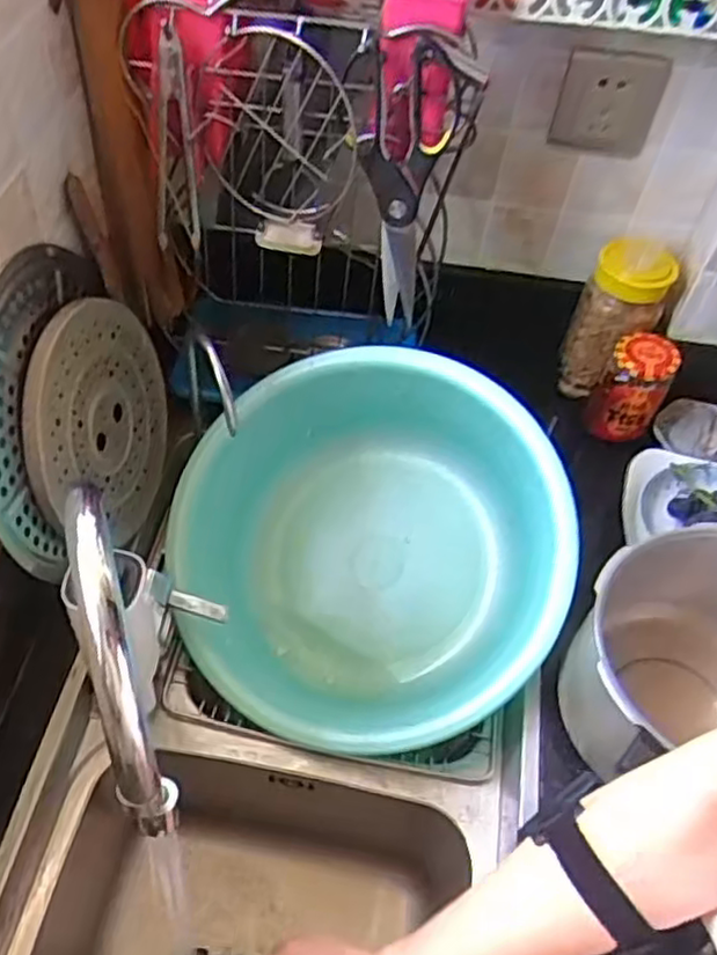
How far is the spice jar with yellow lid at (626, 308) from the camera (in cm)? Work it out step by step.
Opposite edges: (649, 239), (577, 399)
Actual size ~ 19.4 cm
Size in the image = sqrt((649 - 577)**2 + (399 - 239)**2) = 175 px
Focal length ~ 770 px
Depth = focal length * actual size / size in the image = 770 * 19.4 / 175 = 85.4 cm
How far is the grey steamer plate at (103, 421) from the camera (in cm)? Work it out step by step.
Opposite edges: (116, 301), (116, 547)
Actual size ~ 23.0 cm
Size in the image = 547 - 301 = 246 px
Depth = focal length * actual size / size in the image = 770 * 23.0 / 246 = 72.0 cm
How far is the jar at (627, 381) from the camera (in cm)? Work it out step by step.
Opposite edges: (658, 333), (603, 441)
Actual size ~ 13.3 cm
Size in the image = sqrt((658 - 603)**2 + (441 - 333)**2) = 121 px
Depth = focal length * actual size / size in the image = 770 * 13.3 / 121 = 84.6 cm
